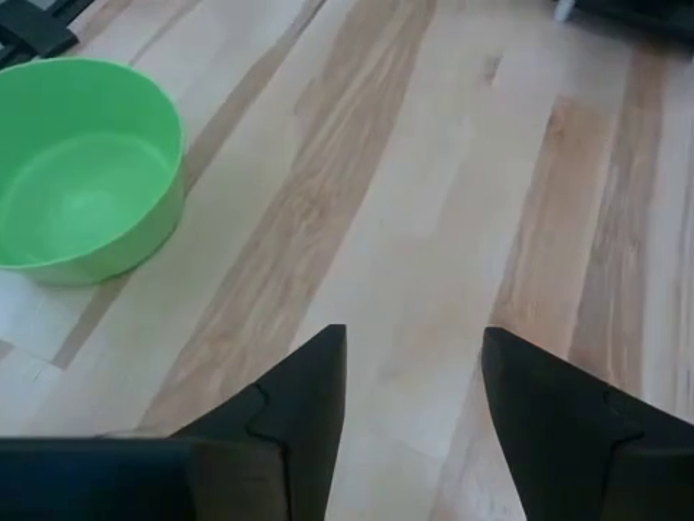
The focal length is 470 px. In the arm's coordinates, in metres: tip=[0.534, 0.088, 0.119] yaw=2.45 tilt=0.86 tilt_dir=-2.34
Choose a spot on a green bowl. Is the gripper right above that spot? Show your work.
Green bowl: pixel (52, 167)
Spot straight below the gripper: (378, 430)
Gap right in the image ~ -0.181 m
Gap up in the image ~ 0.134 m
Image right, in the arm's axes = (cos(yaw), sin(yaw)) = (cos(2.45), sin(2.45)) = (-0.770, 0.638)
Image up, in the arm's axes = (-sin(yaw), cos(yaw)) = (-0.638, -0.770)
Move = gap right * image right + gap up * image up = -0.181 * (-0.770, 0.638) + 0.134 * (-0.638, -0.770) = (0.054, -0.219) m
New position = tip + move = (0.534, 0.088) + (0.054, -0.219) = (0.588, -0.131) m
Length of the move = sqrt(0.054**2 + (-0.219)**2) = 0.226 m
Lined up (within 0.02 m)? 0.226 >= 0.02, so no
